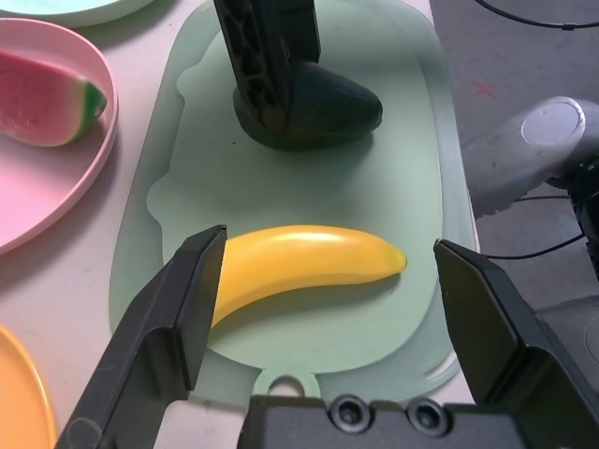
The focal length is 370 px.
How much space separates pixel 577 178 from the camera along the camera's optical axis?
42.4 centimetres

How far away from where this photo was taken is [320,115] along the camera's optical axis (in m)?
0.21

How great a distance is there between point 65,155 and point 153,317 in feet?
0.75

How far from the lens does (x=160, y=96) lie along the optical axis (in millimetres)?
280

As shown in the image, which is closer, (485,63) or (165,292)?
(165,292)

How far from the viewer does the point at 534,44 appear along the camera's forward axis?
113.3 centimetres

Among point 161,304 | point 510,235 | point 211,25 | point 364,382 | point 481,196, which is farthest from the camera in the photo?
point 510,235

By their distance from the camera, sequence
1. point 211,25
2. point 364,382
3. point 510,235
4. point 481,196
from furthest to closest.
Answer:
point 510,235, point 481,196, point 211,25, point 364,382

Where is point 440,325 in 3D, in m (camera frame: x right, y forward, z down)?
(0.079, 0.204, 0.055)

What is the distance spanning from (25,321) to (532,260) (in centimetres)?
100.2

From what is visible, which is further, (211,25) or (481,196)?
(481,196)

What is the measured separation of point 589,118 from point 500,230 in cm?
58.1

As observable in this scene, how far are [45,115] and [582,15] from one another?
1.53 metres

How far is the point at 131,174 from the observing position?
0.830 feet

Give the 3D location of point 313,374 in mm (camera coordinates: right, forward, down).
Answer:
(8, 191, 77)

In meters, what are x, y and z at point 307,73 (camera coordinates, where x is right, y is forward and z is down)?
(0.005, 0.211, -0.088)

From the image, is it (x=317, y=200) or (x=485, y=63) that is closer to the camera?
(x=317, y=200)

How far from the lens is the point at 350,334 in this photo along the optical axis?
0.20m

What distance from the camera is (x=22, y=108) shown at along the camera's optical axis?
0.23 m

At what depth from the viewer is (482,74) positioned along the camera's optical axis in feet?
3.63

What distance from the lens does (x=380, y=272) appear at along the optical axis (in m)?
0.20

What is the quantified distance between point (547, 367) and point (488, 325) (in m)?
0.02

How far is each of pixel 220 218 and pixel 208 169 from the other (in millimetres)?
38
